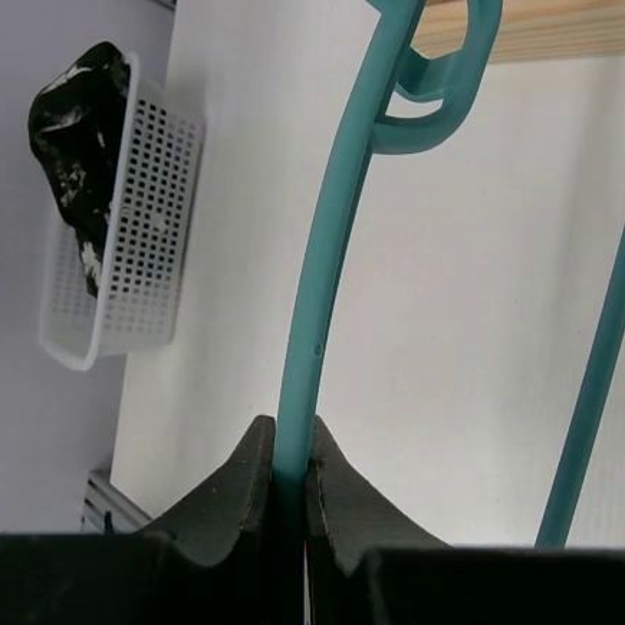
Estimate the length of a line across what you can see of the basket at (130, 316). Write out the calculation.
True size ≈ 29.3 cm
Edge pixels: (100, 355), (141, 78)
Apparent size = √((141 − 100)² + (355 − 78)²) = 280 px
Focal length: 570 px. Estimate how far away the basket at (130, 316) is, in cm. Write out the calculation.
Depth = focal length × true size ÷ apparent size = 570 × 29.3 ÷ 280 = 59.6 cm
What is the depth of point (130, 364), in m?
0.780
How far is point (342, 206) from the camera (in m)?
0.104
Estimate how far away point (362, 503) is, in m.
0.089
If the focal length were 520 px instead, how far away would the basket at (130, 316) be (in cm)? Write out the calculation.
Depth = focal length × true size ÷ apparent size = 520 × 29.3 ÷ 280 = 54.4 cm
